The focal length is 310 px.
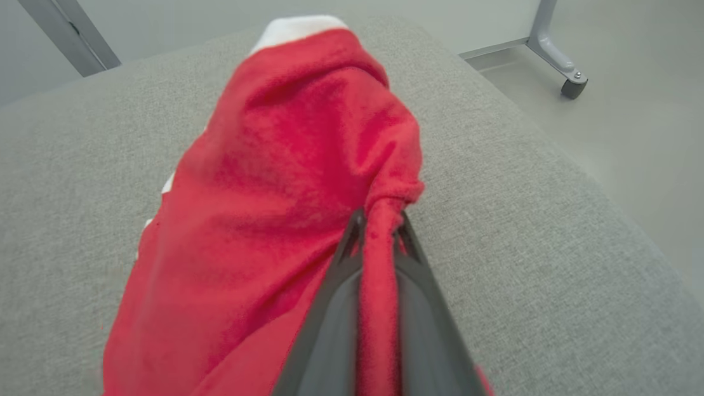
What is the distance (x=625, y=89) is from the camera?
0.777 m

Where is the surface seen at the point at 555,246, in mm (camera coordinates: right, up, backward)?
(117, -28, -175)

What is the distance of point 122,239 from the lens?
190 millimetres

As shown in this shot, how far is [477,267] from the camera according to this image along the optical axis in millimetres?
169

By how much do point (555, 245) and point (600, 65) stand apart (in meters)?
0.999

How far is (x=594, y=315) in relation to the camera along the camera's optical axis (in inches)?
6.05

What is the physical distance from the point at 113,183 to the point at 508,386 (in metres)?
0.264

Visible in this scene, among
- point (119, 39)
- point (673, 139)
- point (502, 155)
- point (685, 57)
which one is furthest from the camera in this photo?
point (685, 57)

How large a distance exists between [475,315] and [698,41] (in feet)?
4.415

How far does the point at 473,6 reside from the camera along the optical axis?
0.700 meters

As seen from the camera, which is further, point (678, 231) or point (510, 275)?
point (678, 231)

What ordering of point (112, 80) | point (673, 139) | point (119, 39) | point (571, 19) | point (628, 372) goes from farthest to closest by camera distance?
point (571, 19) > point (673, 139) > point (119, 39) > point (112, 80) > point (628, 372)

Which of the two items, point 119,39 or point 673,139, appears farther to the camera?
point 673,139

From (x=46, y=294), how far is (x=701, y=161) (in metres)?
1.042

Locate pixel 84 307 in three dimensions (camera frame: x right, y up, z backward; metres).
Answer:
(-0.142, -0.058, -0.168)

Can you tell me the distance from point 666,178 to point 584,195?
0.661m

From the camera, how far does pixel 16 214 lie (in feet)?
0.676

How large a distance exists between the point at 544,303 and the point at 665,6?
151.7 centimetres

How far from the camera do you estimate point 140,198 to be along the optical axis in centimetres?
20.6

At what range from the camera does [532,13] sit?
770 millimetres

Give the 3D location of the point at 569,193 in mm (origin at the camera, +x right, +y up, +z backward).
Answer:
(141, 3, -195)

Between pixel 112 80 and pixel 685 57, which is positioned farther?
pixel 685 57

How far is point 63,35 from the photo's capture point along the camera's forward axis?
0.499 metres
